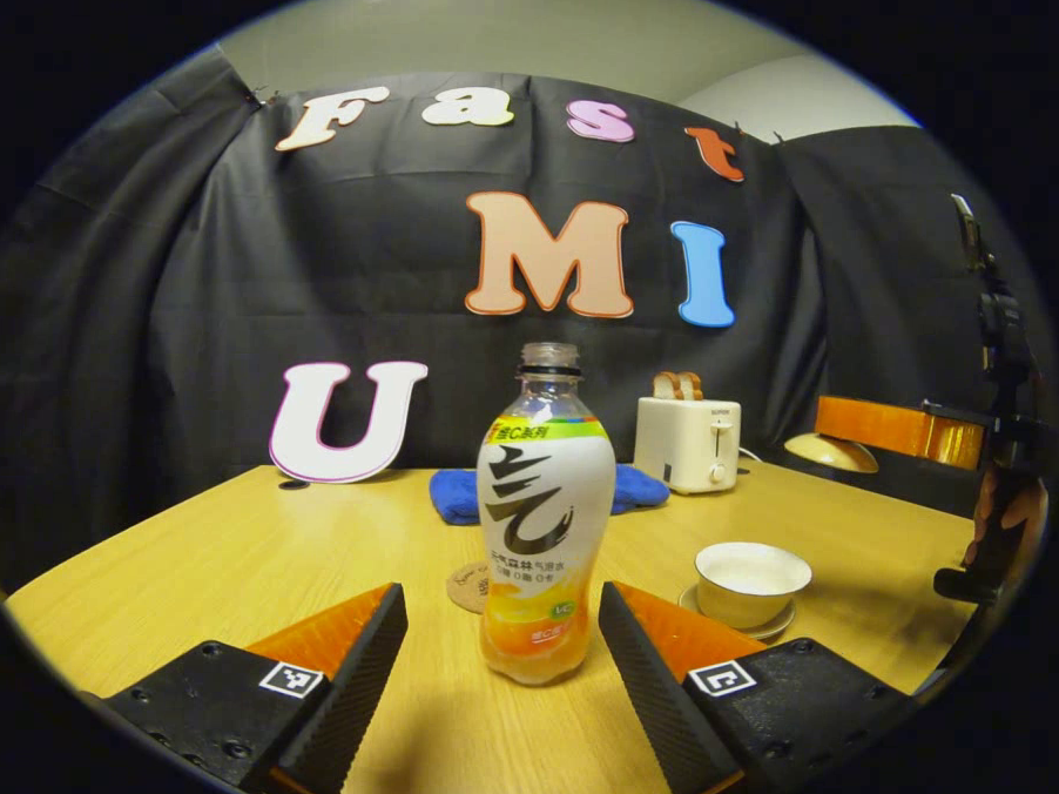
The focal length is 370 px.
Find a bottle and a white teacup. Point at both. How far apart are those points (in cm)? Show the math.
Bottle: pixel (547, 468), depth ≈ 14.0 cm
White teacup: pixel (751, 573), depth ≈ 21.2 cm
Gap across the image ≈ 19.7 cm
Depth gap = 21.2 - 14.0 = 7.2 cm
Straight-line distance = sqrt(gap across the image^2 + depth gap^2) = sqrt(19.7^2 + 7.2^2) = 21.0 cm
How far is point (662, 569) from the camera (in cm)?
31.8
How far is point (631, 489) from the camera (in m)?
0.48
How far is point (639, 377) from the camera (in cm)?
74.3
